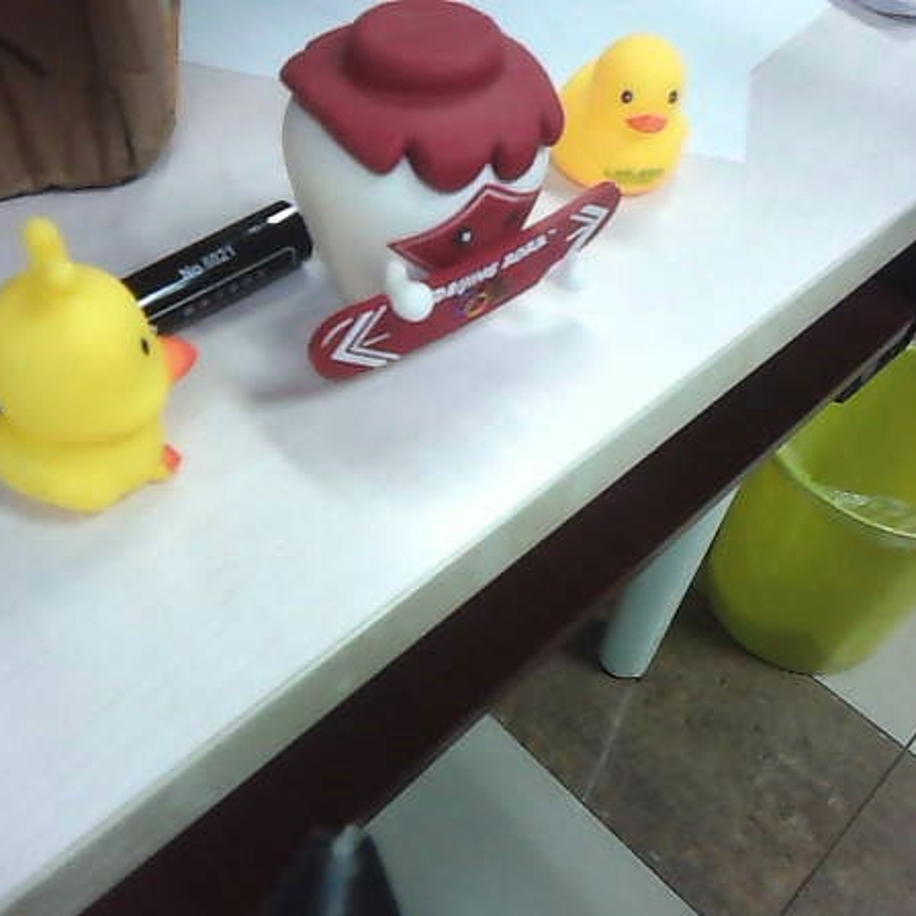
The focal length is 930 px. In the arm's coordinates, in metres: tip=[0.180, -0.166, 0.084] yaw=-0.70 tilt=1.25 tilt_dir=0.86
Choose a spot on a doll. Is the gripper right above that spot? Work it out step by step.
Doll: at (416, 162)
Where the gripper would land: below the image
Error right in the image ≈ 0.002 m
Error up in the image ≈ 0.150 m
Image right, in the arm's axes = (cos(yaw), sin(yaw)) = (cos(-0.70), sin(-0.70)) = (0.765, -0.644)
Image up, in the arm's axes = (-sin(yaw), cos(yaw)) = (0.644, 0.765)
Move = error right × image right + error up × image up = 0.002 × (0.765, -0.644) + 0.150 × (0.644, 0.765) = (0.098, 0.113) m
New position = tip + move = (0.180, -0.166) + (0.098, 0.113) = (0.278, -0.053) m
Distance to move = √(0.098² + 0.113²) = 0.150 m
Lined up (within 0.02 m)? 0.150 ≥ 0.02, so no
